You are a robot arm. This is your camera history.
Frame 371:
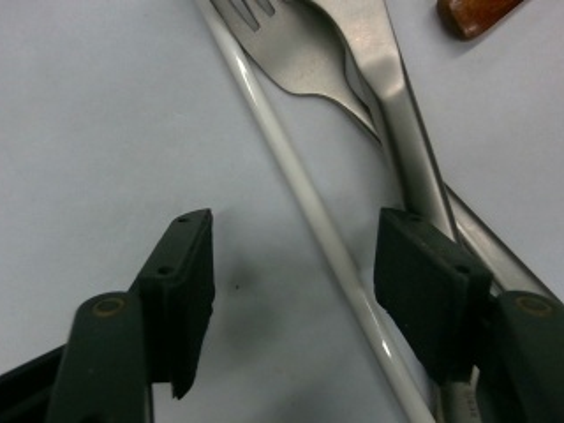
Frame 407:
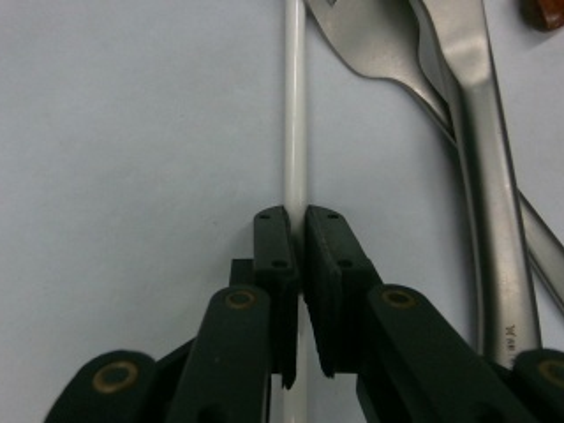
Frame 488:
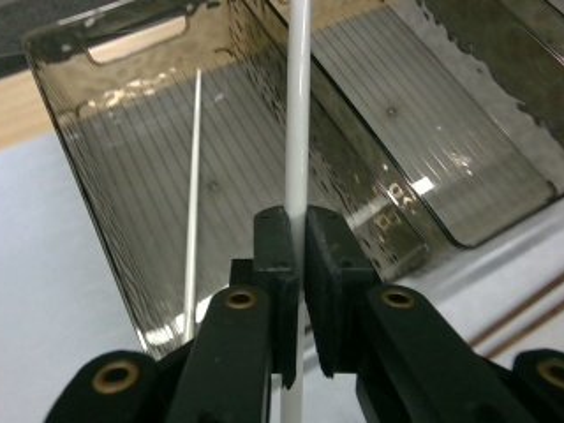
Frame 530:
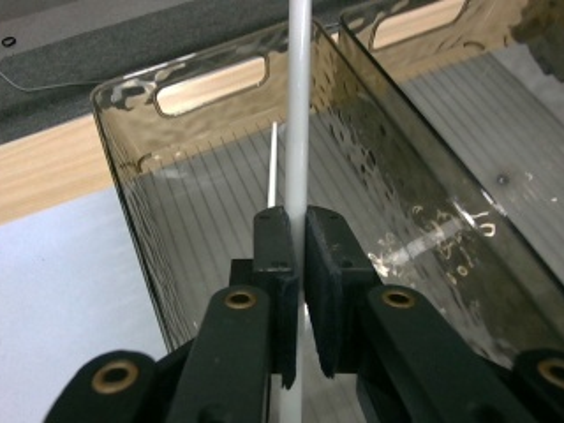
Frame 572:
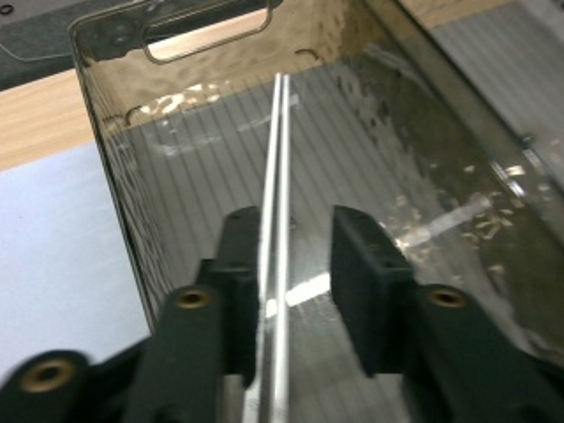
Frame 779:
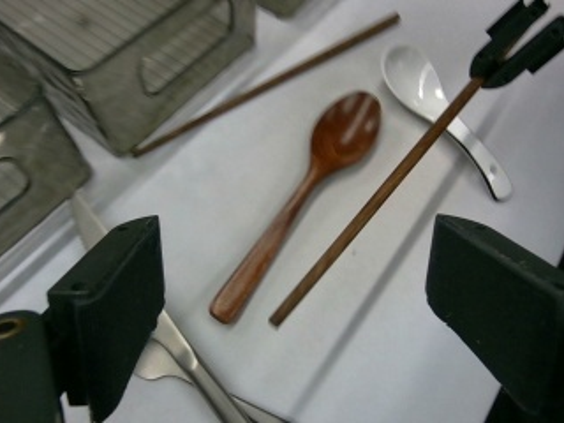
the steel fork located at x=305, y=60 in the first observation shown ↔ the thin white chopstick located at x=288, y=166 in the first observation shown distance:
30 mm
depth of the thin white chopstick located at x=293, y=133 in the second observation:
103 mm
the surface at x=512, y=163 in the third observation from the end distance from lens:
289 mm
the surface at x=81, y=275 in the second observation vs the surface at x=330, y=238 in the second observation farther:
the surface at x=81, y=275 in the second observation
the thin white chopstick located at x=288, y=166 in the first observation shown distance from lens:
111 mm
